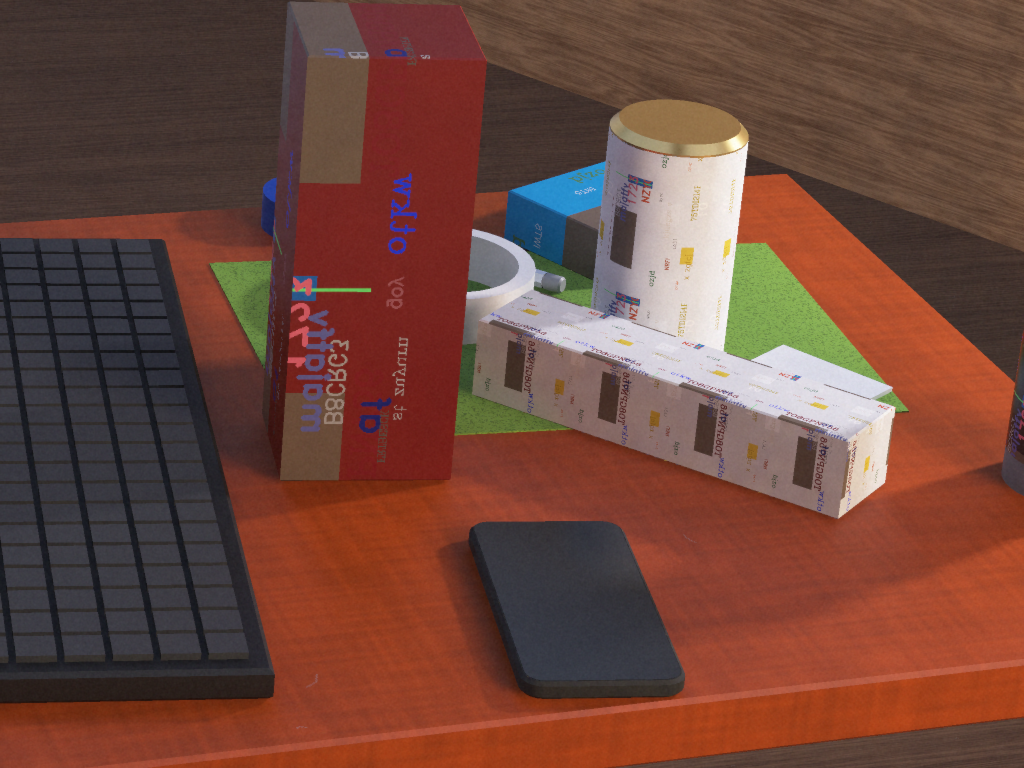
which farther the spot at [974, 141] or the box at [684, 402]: spot at [974, 141]
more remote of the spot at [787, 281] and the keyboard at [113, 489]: spot at [787, 281]
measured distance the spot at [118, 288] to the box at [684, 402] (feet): 1
